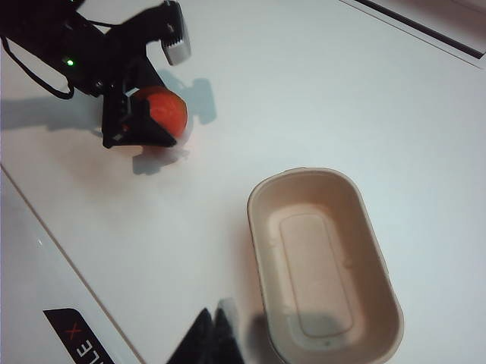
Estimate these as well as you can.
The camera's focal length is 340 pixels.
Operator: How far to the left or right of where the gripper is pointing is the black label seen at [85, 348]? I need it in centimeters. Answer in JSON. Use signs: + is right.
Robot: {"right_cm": -15.3}
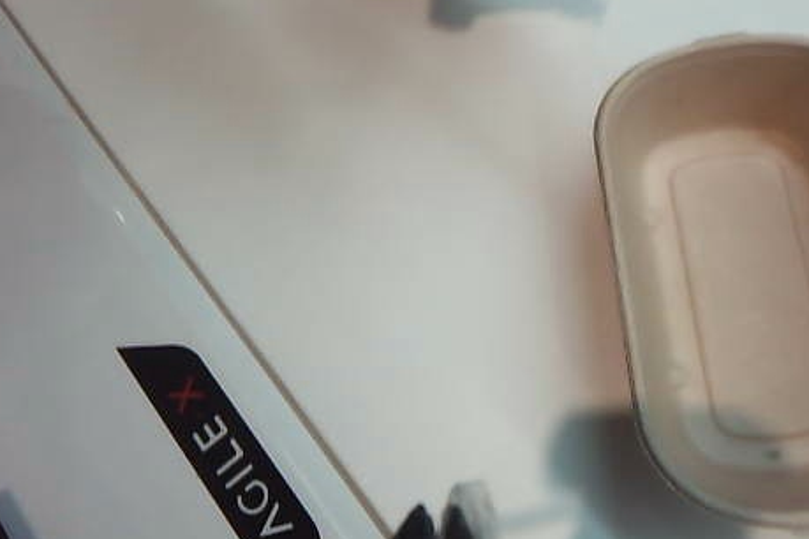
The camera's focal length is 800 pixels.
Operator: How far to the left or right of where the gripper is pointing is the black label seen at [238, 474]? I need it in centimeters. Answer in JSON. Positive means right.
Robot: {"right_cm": -11.3}
